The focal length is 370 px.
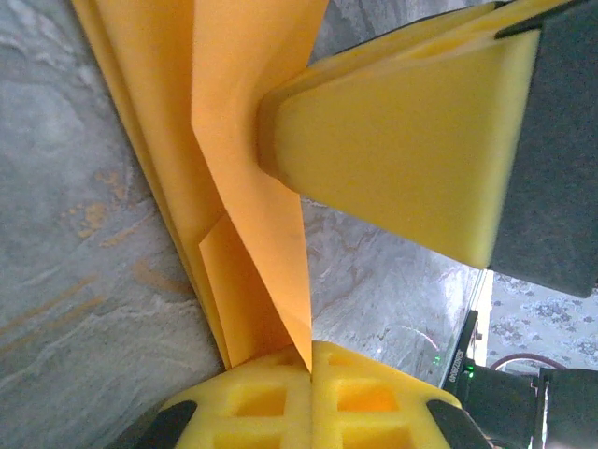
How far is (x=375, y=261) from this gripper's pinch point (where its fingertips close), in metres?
0.067

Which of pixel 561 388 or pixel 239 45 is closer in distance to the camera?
pixel 239 45

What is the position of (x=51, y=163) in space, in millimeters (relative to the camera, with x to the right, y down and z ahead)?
(-33, -8, 48)

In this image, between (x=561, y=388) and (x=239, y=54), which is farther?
(x=561, y=388)

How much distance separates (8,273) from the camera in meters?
0.045

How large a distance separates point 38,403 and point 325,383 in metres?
0.045

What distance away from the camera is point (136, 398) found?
0.205ft

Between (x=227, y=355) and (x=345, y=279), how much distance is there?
0.060 meters

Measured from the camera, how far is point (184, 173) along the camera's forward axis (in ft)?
0.198

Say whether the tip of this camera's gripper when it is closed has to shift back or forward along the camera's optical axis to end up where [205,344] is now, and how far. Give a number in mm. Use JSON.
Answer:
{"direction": "back", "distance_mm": 18}

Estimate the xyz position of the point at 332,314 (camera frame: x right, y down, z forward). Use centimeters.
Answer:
(1.0, 3.0, 12.3)

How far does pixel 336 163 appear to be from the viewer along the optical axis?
0.060 meters

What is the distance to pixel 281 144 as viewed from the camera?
0.063 m

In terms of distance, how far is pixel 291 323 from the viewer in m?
0.080

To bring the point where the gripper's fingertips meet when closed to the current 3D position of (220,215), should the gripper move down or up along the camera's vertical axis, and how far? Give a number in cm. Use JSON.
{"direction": "up", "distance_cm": 3.7}

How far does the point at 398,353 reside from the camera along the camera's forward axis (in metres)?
0.194

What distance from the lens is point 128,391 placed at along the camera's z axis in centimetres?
6.1

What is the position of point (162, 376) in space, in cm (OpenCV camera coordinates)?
(-2.6, 2.8, 6.6)

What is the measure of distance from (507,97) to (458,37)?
0.056 feet

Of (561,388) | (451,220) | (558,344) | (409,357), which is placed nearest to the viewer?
(451,220)

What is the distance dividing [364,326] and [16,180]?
129mm

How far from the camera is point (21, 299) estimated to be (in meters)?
0.046

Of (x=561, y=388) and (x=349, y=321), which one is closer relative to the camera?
(x=349, y=321)

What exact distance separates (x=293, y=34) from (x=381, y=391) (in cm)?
7.1

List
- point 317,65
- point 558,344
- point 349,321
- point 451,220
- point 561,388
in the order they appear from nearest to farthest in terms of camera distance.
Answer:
point 451,220
point 317,65
point 349,321
point 561,388
point 558,344

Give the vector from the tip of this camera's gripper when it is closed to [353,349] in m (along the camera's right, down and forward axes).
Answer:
(0.018, 0.013, 0.049)

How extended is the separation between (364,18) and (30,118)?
106mm
